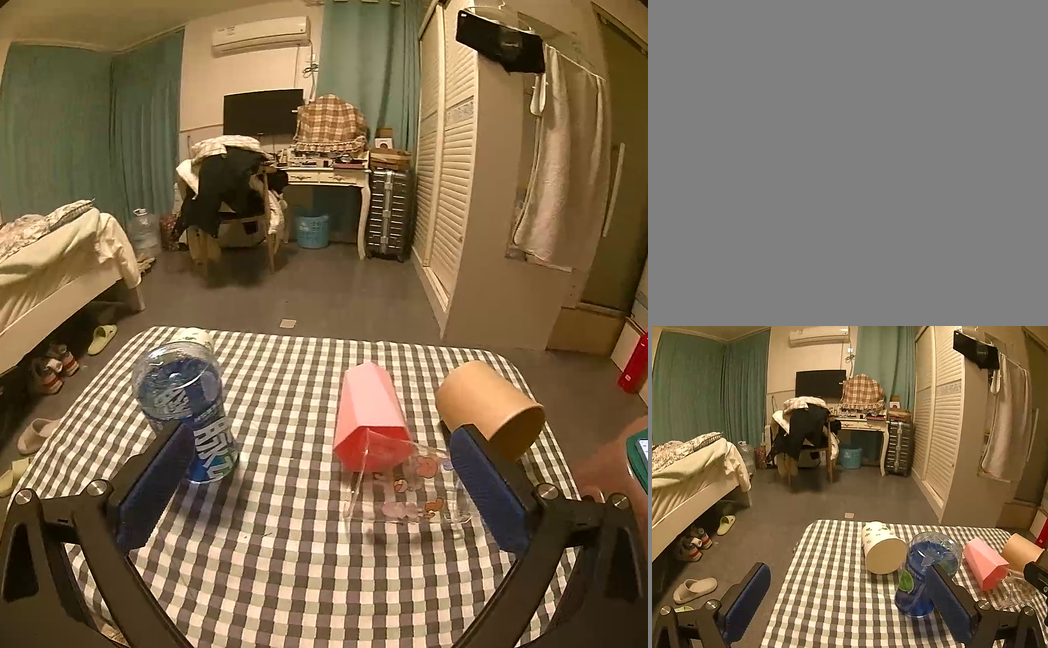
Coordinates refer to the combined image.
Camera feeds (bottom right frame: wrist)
Input: Please compute the straight-line distance between the blue bottle @ 915,597 and the checked tablecloth @ 842,633. Tell me briefly.
Output: Looks like 0.11 m.
Input: Compute the depth of the checked tablecloth @ 842,633 in camera coordinates. Tell me briefly.
Output: The checked tablecloth @ 842,633 sits about 0.19 m away.
Input: How far off is the spot at pixel 792,443 from whoever took this picture? Tell me briefly.
Output: 1.60 m.
Input: Which is nearer in depth, the blue bottle @ 915,597 or the spot at pixel 867,457? Tell me briefly.
Output: The blue bottle @ 915,597 is closer.
